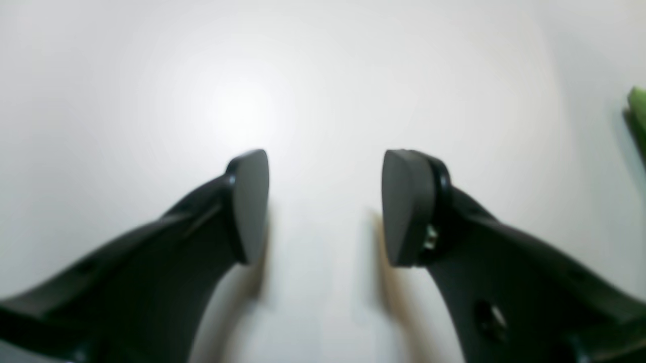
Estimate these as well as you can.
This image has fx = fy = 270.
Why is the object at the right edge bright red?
It isn't red; the object at the right edge is green.
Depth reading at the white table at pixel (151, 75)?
about 15.8 cm
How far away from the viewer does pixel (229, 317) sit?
about 13.2 cm
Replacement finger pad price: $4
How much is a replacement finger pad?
A replacement finger pad costs $4.
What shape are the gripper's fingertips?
They are flat, blocky pads with rounded corners.
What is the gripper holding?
The gripper isn't holding anything; the space between its fingers is empty.
